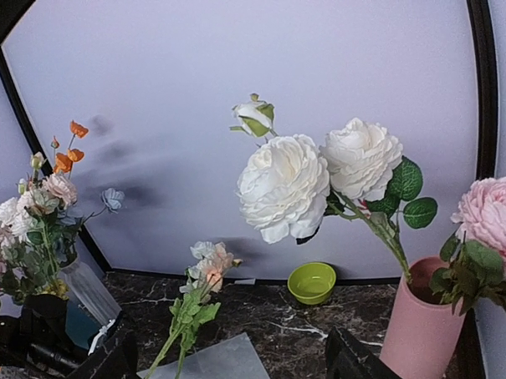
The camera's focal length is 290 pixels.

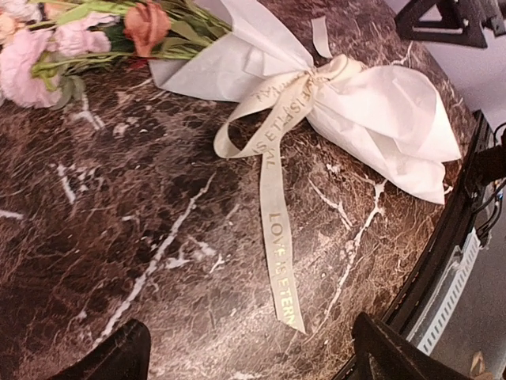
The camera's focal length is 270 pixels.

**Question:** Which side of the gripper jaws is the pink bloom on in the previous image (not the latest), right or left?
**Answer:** right

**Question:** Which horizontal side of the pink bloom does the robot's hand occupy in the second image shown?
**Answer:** right

